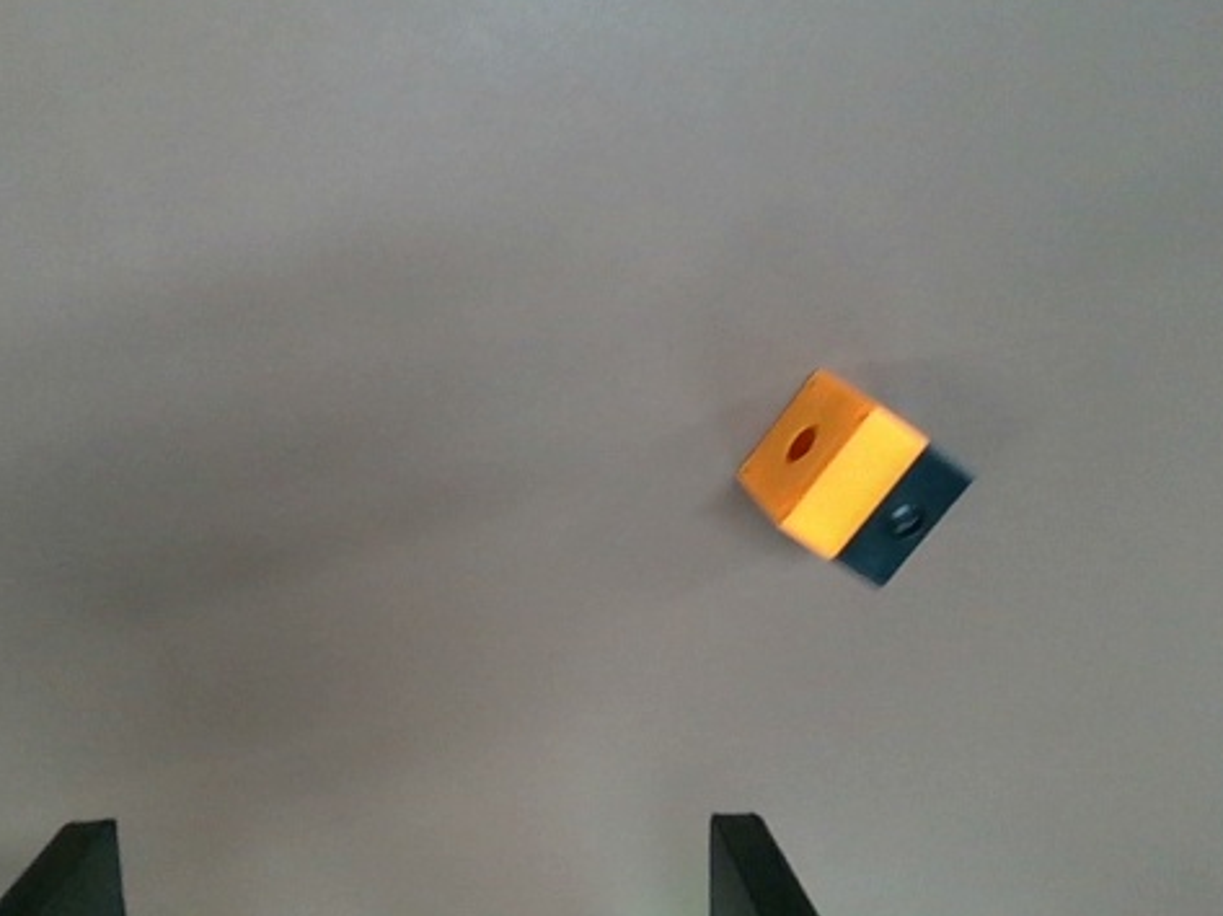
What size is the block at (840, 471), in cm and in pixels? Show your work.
Real size ≈ 9.1 cm
Endpoints: (777, 423), (924, 537)
Apparent size = sqrt((924 - 777)^2 + (537 - 423)^2) = 186 px
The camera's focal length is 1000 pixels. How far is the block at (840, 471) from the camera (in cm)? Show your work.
Distance from the camera = focal length * real size / apparent size = 1000 * 9.1 / 186 = 48.9 cm
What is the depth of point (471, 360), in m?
0.511
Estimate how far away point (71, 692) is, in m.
0.561
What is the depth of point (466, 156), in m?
0.478
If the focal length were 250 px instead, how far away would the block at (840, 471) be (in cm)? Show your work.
Distance from the camera = focal length * real size / apparent size = 250 * 9.1 / 186 = 12.2 cm
